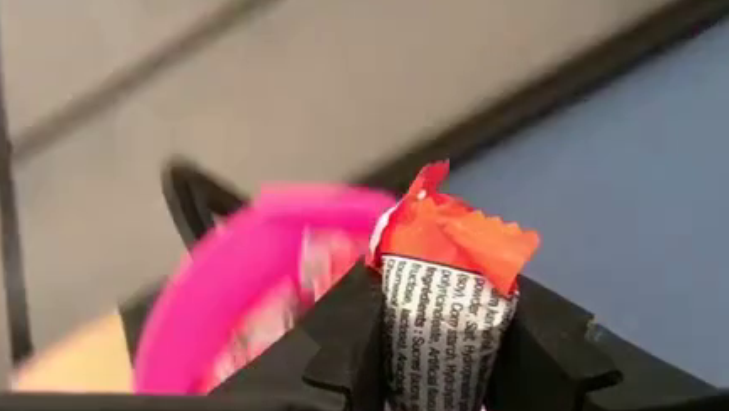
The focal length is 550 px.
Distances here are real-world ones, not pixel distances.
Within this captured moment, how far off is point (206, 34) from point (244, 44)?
15.7 centimetres

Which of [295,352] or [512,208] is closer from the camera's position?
[295,352]

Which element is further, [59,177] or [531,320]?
[59,177]

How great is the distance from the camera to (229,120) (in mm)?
1489

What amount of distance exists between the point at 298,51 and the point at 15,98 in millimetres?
1080

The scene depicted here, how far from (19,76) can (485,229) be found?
2.221 m

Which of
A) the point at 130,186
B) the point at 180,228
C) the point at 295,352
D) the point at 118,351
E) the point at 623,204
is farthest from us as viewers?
the point at 130,186

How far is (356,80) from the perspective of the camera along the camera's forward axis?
1.383 meters

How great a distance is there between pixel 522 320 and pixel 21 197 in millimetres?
1929

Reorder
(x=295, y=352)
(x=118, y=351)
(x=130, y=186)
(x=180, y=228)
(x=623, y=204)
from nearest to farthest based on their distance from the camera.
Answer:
1. (x=295, y=352)
2. (x=623, y=204)
3. (x=180, y=228)
4. (x=118, y=351)
5. (x=130, y=186)

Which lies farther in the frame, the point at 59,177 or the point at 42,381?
the point at 59,177

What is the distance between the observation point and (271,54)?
1.515 metres

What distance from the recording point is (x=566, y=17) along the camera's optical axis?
122.5cm

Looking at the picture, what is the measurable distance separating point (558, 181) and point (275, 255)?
163 mm

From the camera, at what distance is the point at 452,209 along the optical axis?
3.70 inches

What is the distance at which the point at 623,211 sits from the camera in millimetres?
280

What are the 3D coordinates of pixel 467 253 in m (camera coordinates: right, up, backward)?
(0.016, -0.008, -0.086)

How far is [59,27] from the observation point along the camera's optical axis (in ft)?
6.238

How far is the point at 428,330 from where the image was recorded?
0.277 feet

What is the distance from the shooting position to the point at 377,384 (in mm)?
89

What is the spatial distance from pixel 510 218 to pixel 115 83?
5.555ft

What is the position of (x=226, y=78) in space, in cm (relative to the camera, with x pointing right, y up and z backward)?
(-39.2, 36.2, -154.8)

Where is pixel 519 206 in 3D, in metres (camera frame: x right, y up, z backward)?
(0.085, 0.000, -0.298)
